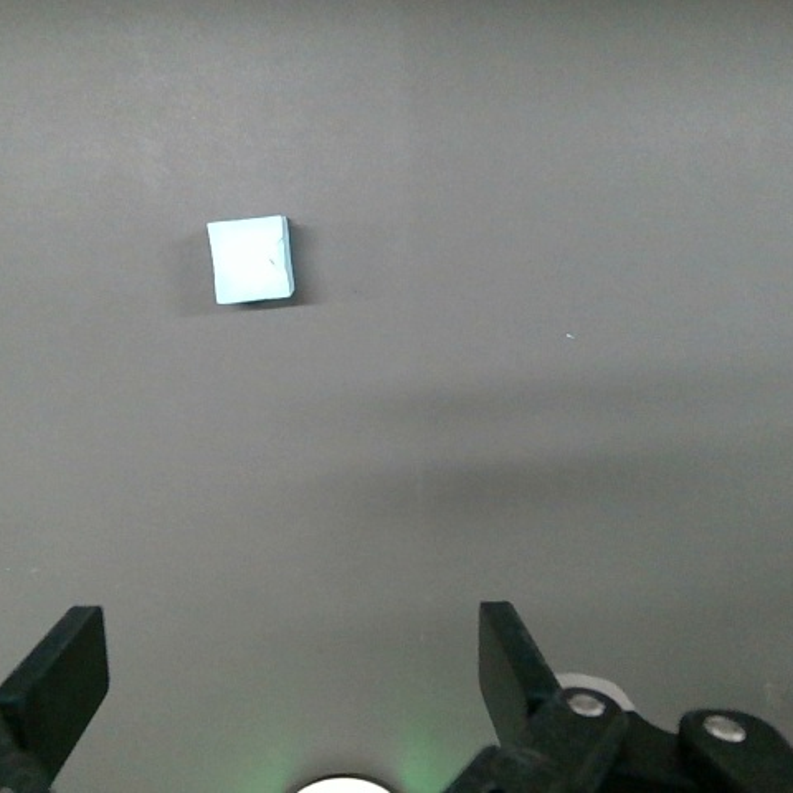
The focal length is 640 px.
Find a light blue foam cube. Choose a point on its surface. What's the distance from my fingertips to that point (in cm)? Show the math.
Where the fingertips would meet: pixel (295, 645), depth ~ 16.4 cm
Light blue foam cube: pixel (251, 248), depth ~ 49.7 cm
Ahead = object depth - fingertip depth = 49.7 - 16.4 = 33.3 cm
Right of the fingertips ~ -5.5 cm
Down from the fingertips ~ -18.3 cm
Straight-line distance = sqrt(ahead**2 + right**2 + down**2) = sqrt(33.3**2 + (-5.5)**2 + (-18.3)**2) = 38.4 cm
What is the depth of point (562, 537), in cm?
61.5
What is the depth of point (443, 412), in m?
0.585
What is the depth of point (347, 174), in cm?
53.4
